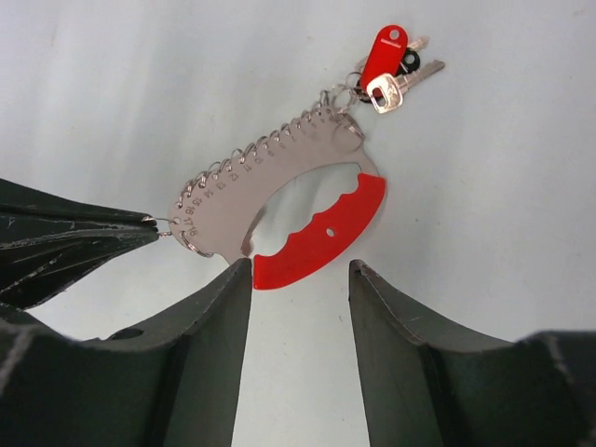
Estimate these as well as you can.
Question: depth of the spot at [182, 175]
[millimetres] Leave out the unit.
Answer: 334

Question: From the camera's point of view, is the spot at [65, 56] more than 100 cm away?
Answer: No

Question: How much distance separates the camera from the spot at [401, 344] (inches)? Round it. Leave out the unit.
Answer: 3

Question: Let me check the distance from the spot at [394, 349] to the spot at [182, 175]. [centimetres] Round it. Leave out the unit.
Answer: 30

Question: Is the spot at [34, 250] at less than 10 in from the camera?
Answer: Yes

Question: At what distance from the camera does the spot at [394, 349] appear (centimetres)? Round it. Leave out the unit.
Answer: 8

